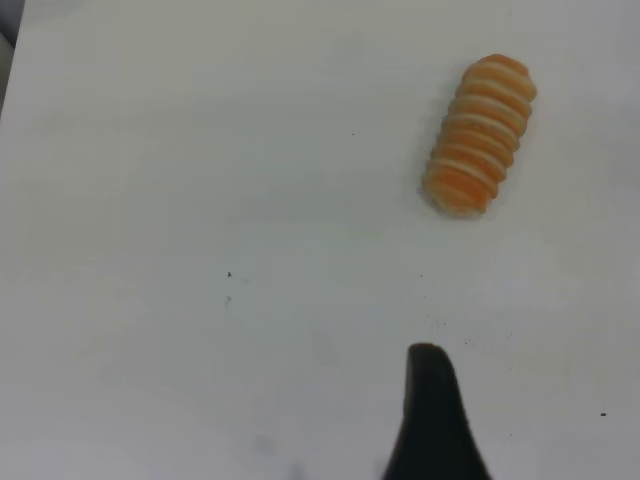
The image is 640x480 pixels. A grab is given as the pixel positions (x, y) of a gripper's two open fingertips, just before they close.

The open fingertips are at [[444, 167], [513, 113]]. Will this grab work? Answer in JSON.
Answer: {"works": false, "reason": "too_narrow"}

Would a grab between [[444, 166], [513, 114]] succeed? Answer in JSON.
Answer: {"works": false, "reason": "too_narrow"}

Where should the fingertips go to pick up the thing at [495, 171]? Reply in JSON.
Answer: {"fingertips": [[430, 124], [529, 155]]}

